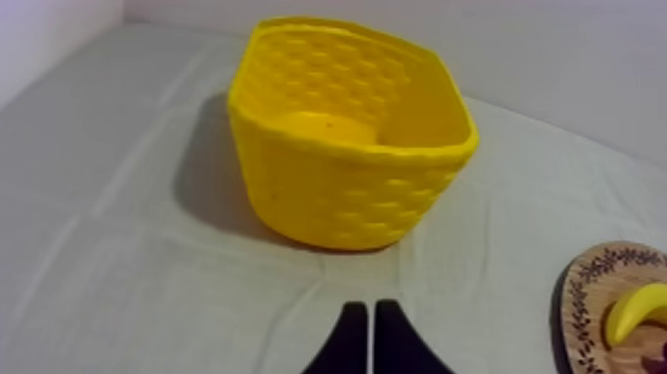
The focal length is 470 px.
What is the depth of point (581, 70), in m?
0.64
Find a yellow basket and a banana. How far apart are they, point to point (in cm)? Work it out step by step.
Yellow basket: at (354, 128), depth ≈ 51.8 cm
Banana: at (659, 302), depth ≈ 39.6 cm
Gap across the image ≈ 35.5 cm
Depth gap = 51.8 - 39.6 = 12.2 cm
Straight-line distance = sqrt(gap across the image^2 + depth gap^2) = sqrt(35.5^2 + 12.2^2) = 37.5 cm
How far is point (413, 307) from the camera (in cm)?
36.8
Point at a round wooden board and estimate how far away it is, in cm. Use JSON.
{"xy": [616, 266], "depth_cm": 45.8}
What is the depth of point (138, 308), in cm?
30.2
